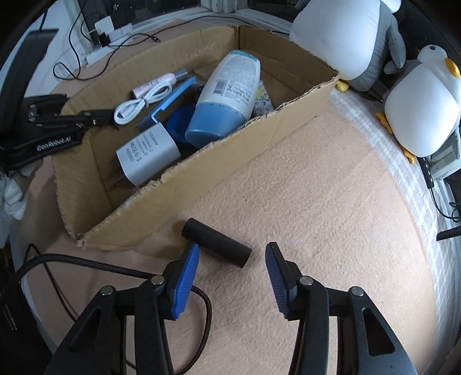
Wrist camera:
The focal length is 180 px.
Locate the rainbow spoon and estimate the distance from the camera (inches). I can't tell, because I don't see any rainbow spoon.
Point to the tabletop. [331, 219]
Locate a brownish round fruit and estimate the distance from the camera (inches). The camera can't see the brownish round fruit from here.
Give an estimate of the overall length of the black cylinder. (in inches) Answer in a sentence. Physically, the black cylinder is about 2.0 in in length.
